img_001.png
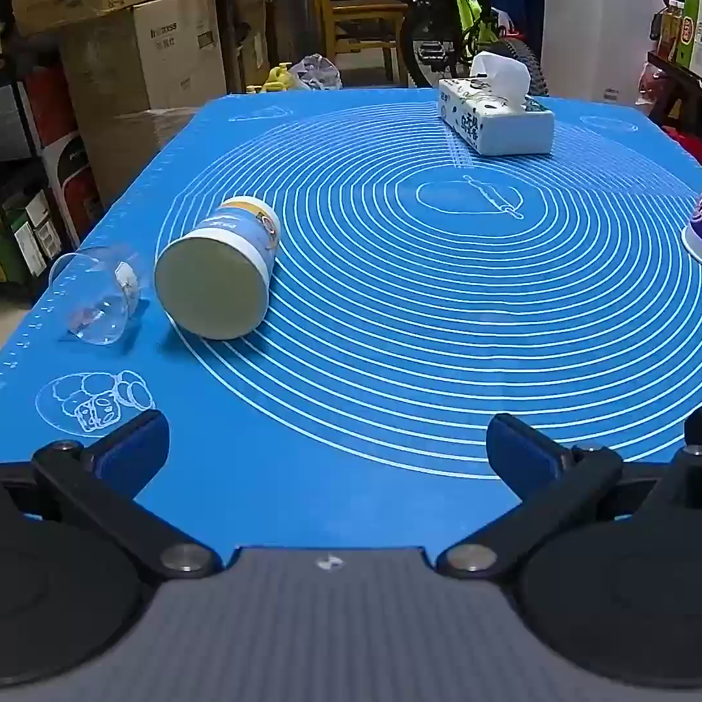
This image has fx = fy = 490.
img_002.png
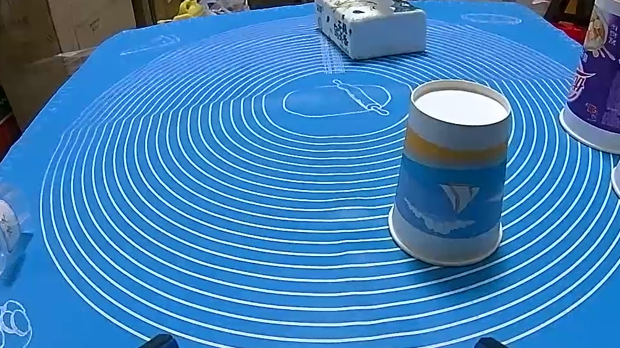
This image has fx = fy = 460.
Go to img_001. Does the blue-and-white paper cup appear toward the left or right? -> left
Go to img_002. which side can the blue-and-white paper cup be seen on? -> right
